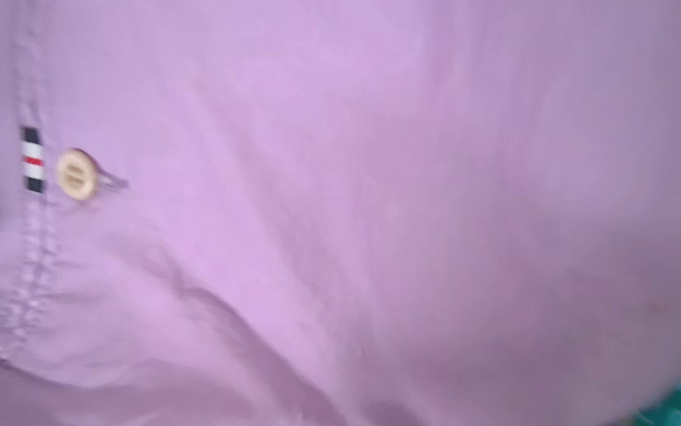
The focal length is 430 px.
For this image, determine the depth of point <48, 92>. (Unit: centimeters) Answer in JSON.
Answer: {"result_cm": 14.2}
At what distance from the camera does point <135, 351> appear? (Unit: centimeters) Answer in JSON.
Answer: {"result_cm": 13.5}
what is distance of point <416, 14> to the camera
(Unit: centimeters) Answer in JSON.
Answer: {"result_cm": 11.3}
